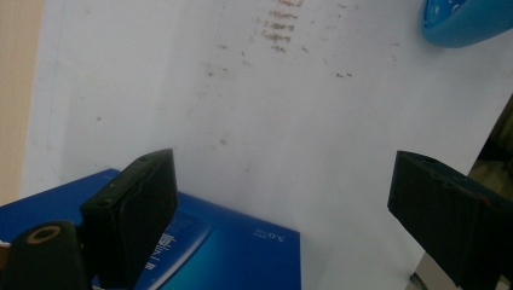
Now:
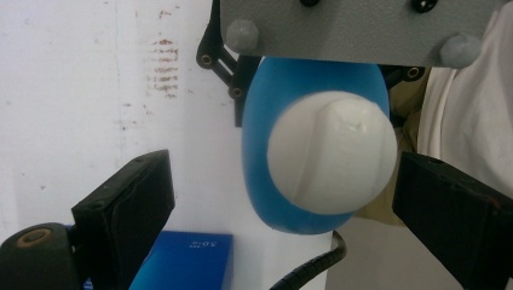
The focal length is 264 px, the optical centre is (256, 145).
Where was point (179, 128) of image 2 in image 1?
[276, 91]
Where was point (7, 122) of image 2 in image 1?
[81, 34]
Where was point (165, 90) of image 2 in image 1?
[274, 39]
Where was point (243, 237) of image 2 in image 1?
[312, 239]
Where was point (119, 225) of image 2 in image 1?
on the gripper
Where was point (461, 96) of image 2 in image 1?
out of view
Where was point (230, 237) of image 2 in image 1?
[298, 235]
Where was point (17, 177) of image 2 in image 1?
[75, 99]
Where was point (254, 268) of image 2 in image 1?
[311, 277]
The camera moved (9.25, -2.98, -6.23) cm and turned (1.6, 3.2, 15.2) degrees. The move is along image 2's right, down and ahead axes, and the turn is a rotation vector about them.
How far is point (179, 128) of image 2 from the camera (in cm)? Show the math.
Same point in image 1: (276, 91)
Lens distortion: small
Corrected for the turn = (276, 91) rotated by (-1.6, -3.2, -15.2) degrees = (248, 97)
Parallax in x = 248 - 179 = 69 px
Pixels from centre = 248 - 256 = -8 px
Depth = (focal length × move right - pixels from centre × move ahead) / parallax = (264 × 9.25 - (-8) × (-6.23)) / 69 = (2442 - 49.84) / 69 = 2392.16 / 69 = 34.7 cm
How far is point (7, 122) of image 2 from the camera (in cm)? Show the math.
Same point in image 1: (81, 34)
Lens distortion: small
Corrected for the turn = (81, 34) rotated by (-1.6, -3.2, -15.2) degrees = (38, 91)
Parallax in x = 38 - 7 = 31 px
Pixels from centre = 38 - 256 = -218 px
Depth = (focal length × move right - pixels from centre × move ahead) / parallax = (264 × 9.25 - (-218) × (-6.23)) / 31 = (2442 - 1358.14) / 31 = 1083.86 / 31 = 35.0 cm
